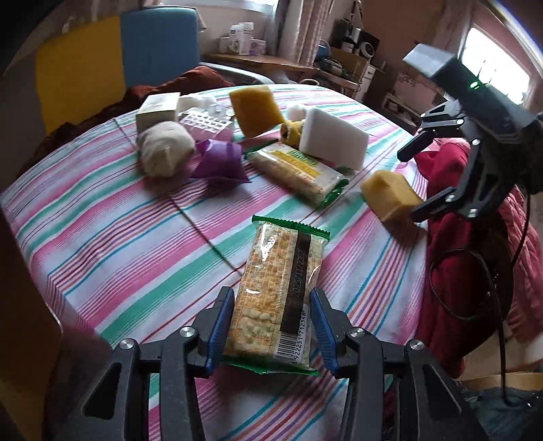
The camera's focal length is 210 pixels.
Between the cracker packet at [278, 299] and the striped desk at [112, 244], how far is it?

About 13.9 cm

Compare the striped desk at [112, 244] with pixel [374, 229]: which one is closer to the camera?

The striped desk at [112, 244]

Please determine whether pixel [158, 229] is closer to the camera than the cracker packet at [278, 299].

Nope

the depth at pixel [293, 204]?

About 19.9 cm

Checking: how far is pixel [210, 333] from my camera right now?

About 7.4 cm

What's nearer the camera in this picture, pixel [303, 66] or pixel [216, 389]?

Pixel [216, 389]

